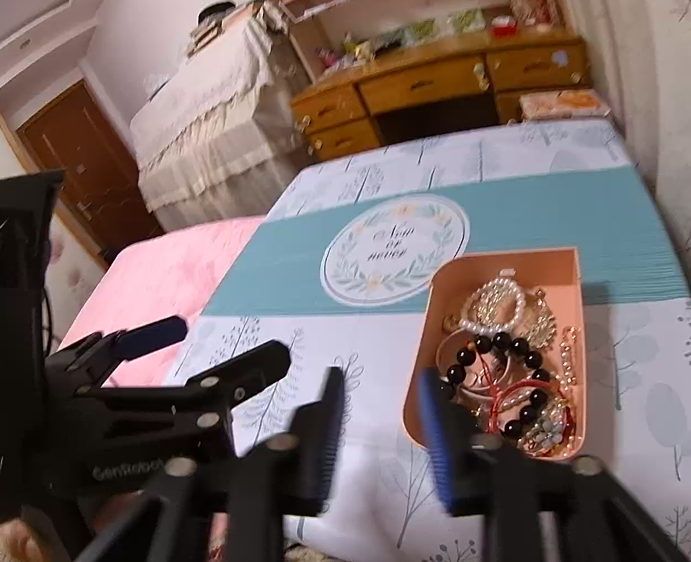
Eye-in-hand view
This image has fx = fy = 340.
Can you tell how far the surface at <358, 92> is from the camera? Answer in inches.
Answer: 46.8
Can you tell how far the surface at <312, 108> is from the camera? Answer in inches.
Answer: 51.8
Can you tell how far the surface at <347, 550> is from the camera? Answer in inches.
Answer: 8.1
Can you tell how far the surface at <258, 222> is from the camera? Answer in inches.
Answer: 39.8
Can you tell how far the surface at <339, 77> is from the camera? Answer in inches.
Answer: 50.6
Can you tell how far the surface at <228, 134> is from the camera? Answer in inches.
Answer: 58.5
